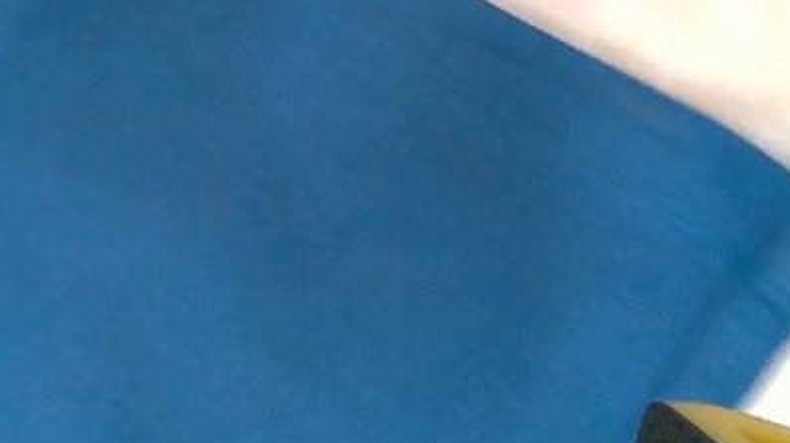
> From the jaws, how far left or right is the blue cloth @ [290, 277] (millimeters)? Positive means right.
-1
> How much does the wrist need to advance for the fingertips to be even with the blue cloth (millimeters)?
105
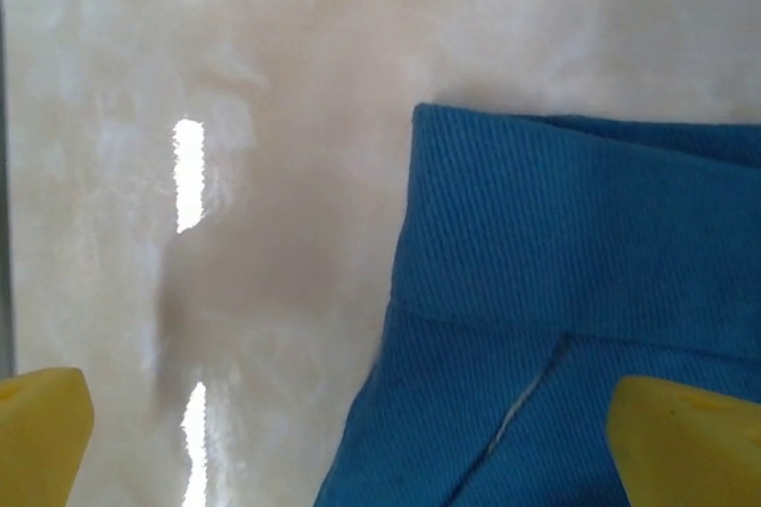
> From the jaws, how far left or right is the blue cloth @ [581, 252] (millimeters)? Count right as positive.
47
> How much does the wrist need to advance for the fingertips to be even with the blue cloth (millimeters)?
22
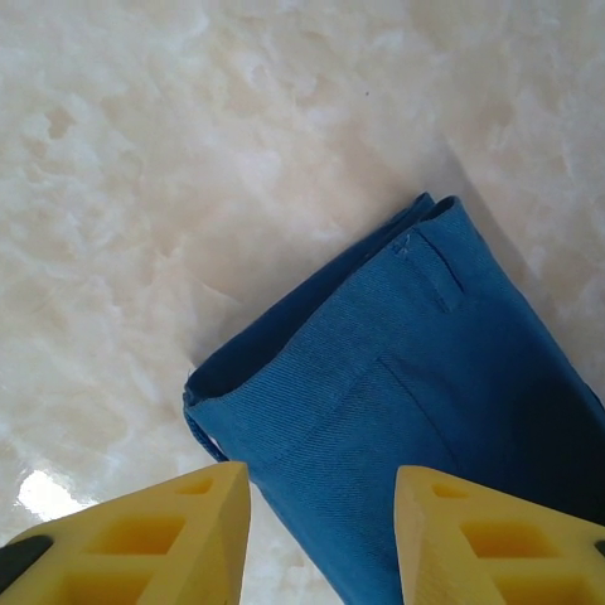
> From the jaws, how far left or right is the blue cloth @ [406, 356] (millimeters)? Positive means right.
42
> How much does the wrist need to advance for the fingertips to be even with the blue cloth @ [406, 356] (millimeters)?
148
